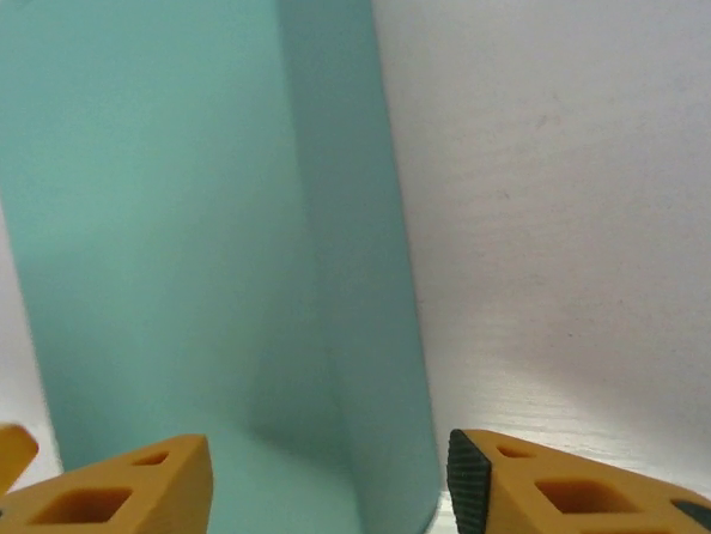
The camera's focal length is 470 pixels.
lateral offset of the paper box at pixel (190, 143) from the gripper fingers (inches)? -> Roughly 1.2 inches to the left for the paper box at pixel (190, 143).
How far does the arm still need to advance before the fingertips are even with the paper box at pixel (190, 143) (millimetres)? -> Estimated 29 millimetres.
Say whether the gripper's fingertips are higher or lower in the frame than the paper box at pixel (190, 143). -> In the frame, the gripper's fingertips appear lower than the paper box at pixel (190, 143).
